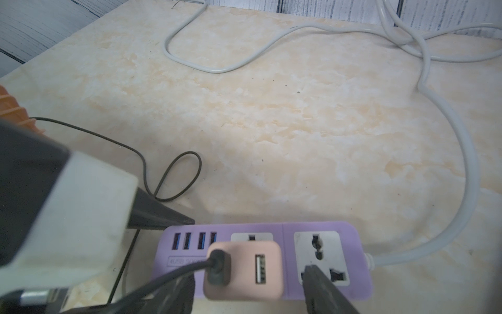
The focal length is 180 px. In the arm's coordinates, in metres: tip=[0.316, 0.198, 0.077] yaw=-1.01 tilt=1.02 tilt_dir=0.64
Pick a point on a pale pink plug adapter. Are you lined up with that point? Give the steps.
Pale pink plug adapter: at (257, 279)
Spot straight below the gripper: (249, 265)
Gap right in the image ≈ 0.004 m
Gap up in the image ≈ -0.006 m
Image right, in the arm's axes = (cos(yaw), sin(yaw)) = (cos(-1.01), sin(-1.01)) = (0.532, -0.847)
Image up, in the arm's axes = (-sin(yaw), cos(yaw)) = (0.847, 0.532)
Move = gap right · image right + gap up · image up = 0.004 · (0.532, -0.847) + (-0.006) · (0.847, 0.532) = (-0.003, -0.007) m
Goal = tip + move = (0.316, 0.198) + (-0.003, -0.007) = (0.313, 0.191) m
Length of the move = √((-0.003)² + (-0.007)²) = 0.008 m
Lined up (within 0.02 m)? 0.008 < 0.02, so yes
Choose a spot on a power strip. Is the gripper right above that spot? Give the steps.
Power strip: at (325, 244)
Spot straight below the gripper: (249, 265)
Gap right in the image ≈ 0.047 m
Gap up in the image ≈ 0.013 m
Image right, in the arm's axes = (cos(yaw), sin(yaw)) = (cos(-1.01), sin(-1.01)) = (0.532, -0.847)
Image up, in the arm's axes = (-sin(yaw), cos(yaw)) = (0.847, 0.532)
Move = gap right · image right + gap up · image up = 0.047 · (0.532, -0.847) + 0.013 · (0.847, 0.532) = (0.036, -0.033) m
Goal = tip + move = (0.316, 0.198) + (0.036, -0.033) = (0.352, 0.165) m
Length of the move = √(0.036² + (-0.033)²) = 0.049 m
Lined up (within 0.02 m)? 0.049 ≥ 0.02, so no
